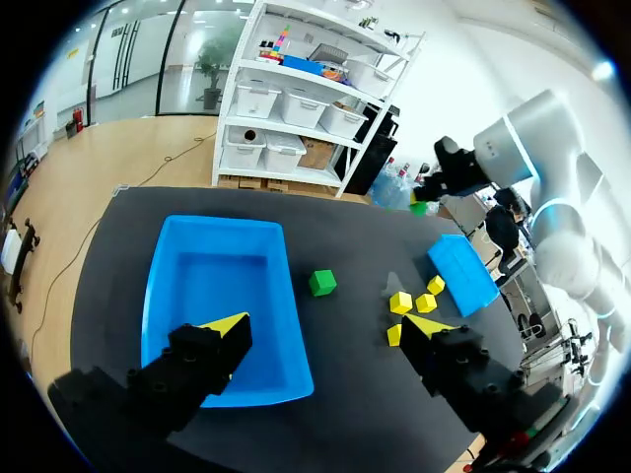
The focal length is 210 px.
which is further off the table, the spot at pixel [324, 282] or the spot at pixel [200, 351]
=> spot at pixel [200, 351]
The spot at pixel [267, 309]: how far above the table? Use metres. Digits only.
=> 0.000
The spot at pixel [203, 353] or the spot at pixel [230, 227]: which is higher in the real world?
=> spot at pixel [203, 353]
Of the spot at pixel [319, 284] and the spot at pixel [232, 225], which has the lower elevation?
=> spot at pixel [319, 284]
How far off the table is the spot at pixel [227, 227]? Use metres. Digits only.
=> 0.062
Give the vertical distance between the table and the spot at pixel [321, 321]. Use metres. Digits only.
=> 0.000
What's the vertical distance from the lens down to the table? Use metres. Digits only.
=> 0.280
